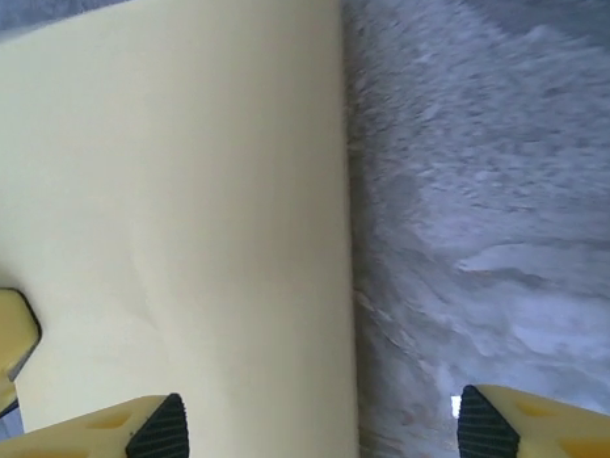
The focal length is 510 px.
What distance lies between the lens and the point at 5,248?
0.494 feet

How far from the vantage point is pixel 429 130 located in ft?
0.421

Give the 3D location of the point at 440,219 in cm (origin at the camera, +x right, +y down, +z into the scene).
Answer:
(3.5, -0.2, 13.1)

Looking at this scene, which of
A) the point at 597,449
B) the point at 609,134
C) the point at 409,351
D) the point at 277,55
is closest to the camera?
the point at 597,449

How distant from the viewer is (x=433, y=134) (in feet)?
0.420

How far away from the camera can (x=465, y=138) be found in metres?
0.122

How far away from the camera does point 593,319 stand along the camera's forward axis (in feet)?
0.361

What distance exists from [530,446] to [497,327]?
0.061m

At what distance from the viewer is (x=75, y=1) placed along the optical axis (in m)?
0.241

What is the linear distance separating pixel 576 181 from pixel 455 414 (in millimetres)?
70

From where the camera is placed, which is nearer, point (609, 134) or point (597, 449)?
point (597, 449)

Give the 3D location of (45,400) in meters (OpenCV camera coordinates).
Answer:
(-0.079, 0.053, 0.158)

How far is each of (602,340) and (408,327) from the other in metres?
0.050

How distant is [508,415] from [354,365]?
0.087 metres

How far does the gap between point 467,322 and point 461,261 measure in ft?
0.052

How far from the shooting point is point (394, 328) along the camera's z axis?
0.148m

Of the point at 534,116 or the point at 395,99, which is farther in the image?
the point at 395,99

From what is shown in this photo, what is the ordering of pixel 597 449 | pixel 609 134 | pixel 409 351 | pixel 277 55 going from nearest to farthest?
pixel 597 449
pixel 609 134
pixel 277 55
pixel 409 351

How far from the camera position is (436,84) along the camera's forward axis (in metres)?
0.125

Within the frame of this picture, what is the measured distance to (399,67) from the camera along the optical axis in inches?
5.15

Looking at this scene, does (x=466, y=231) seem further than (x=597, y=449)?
Yes

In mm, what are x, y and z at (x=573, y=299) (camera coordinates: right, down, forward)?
(60, 16, 112)
